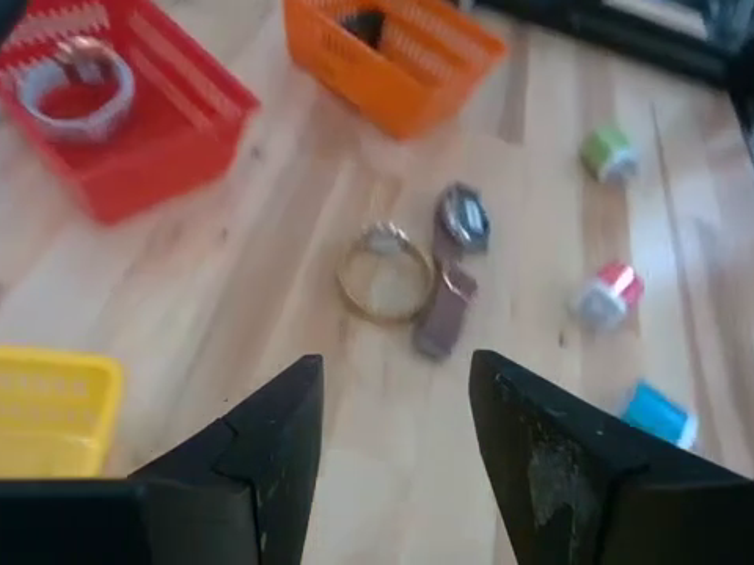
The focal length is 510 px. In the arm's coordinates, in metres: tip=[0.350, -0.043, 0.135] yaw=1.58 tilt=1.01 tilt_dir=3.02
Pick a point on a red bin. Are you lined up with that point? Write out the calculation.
Red bin: at (110, 110)
Where the gripper would land if lowered vertically: (315, 527)
Gap right in the image: about -0.142 m
Gap up in the image: about 0.223 m
Image right, in the arm's axes = (cos(yaw), sin(yaw)) = (cos(1.58), sin(1.58)) = (-0.009, 1.000)
Image up, in the arm's axes = (-sin(yaw), cos(yaw)) = (-1.000, -0.009)
Move = gap right * image right + gap up * image up = -0.142 * (-0.009, 1.000) + 0.223 * (-1.000, -0.009) = (-0.222, -0.144) m
Target = tip + move = (0.350, -0.043) + (-0.222, -0.144) = (0.128, -0.187) m
Distance to move = sqrt((-0.222)^2 + (-0.144)^2) = 0.265 m
Lined up (within 0.02 m)? 0.265 >= 0.02, so no
